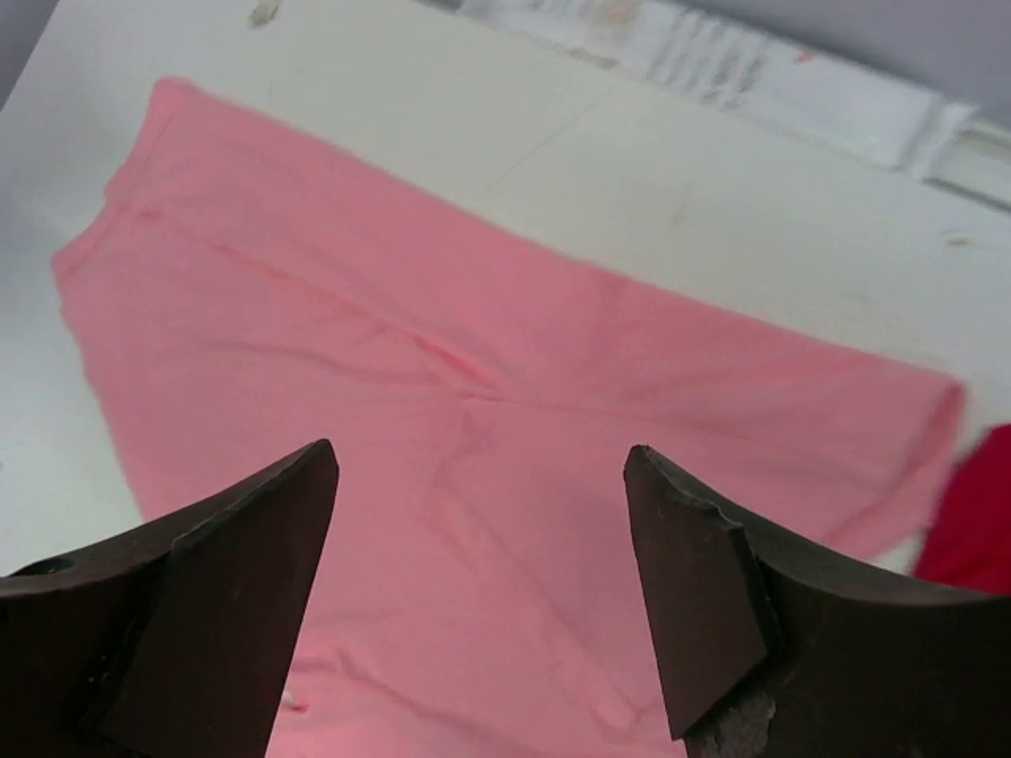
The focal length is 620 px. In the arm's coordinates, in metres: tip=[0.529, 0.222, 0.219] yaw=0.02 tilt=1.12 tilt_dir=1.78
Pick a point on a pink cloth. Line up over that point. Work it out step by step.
Pink cloth: pixel (269, 296)
Going straight down, the gripper lands at: (627, 489)
Offset right in the picture ≈ -0.248 m
Offset up in the picture ≈ 0.137 m
Picture right, in the arm's axes = (cos(yaw), sin(yaw)) = (cos(0.02), sin(0.02)) = (1.000, 0.020)
Picture up, in the arm's axes = (-sin(yaw), cos(yaw)) = (-0.020, 1.000)
Move = offset right × picture right + offset up × picture up = -0.248 × (1.000, 0.020) + 0.137 × (-0.020, 1.000) = (-0.251, 0.132) m
Target = tip + move = (0.529, 0.222) + (-0.251, 0.132) = (0.278, 0.354) m
Distance to move = √((-0.251)² + 0.132²) = 0.284 m
Already lined up (within 0.02 m)? 0.284 ≥ 0.02, so no
